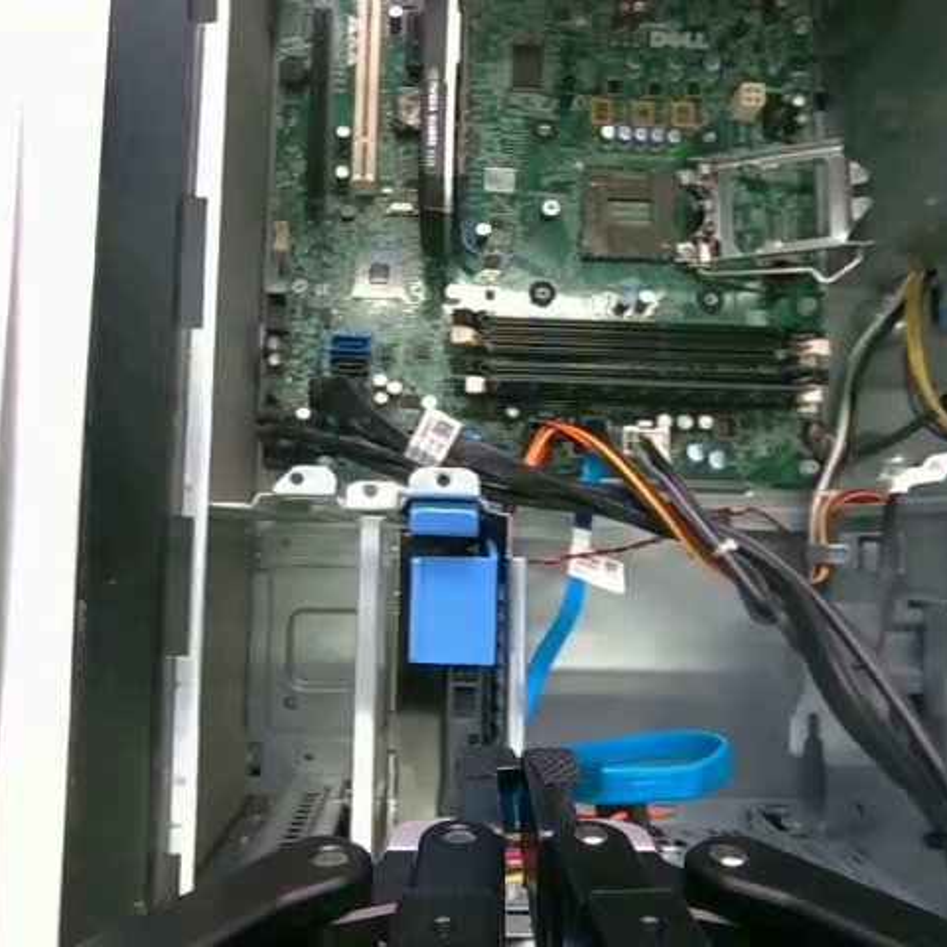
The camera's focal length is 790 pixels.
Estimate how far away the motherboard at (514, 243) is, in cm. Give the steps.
True size: about 19.8 cm
Opposite edges: (269, 243), (721, 243)
Size in the image = 721 - 269 = 452 px
Depth = focal length * true size / size in the image = 790 * 19.8 / 452 = 34.6 cm
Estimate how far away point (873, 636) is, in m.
0.27
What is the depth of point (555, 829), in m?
0.12
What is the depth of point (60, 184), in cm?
35.7
